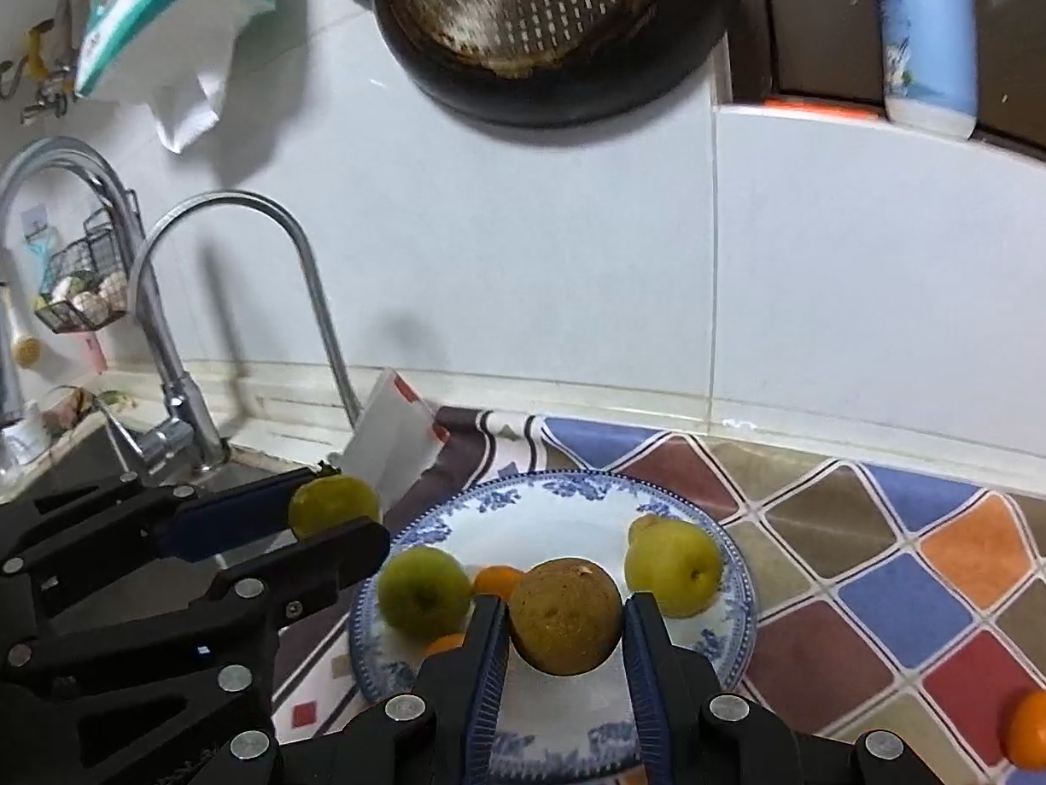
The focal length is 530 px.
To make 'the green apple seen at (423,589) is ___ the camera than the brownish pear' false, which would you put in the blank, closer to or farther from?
closer to
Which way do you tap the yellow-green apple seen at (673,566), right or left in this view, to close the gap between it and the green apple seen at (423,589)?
left
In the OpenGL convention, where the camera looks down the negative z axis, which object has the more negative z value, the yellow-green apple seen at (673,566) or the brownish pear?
the yellow-green apple
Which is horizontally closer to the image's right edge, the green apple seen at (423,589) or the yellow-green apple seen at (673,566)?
the yellow-green apple
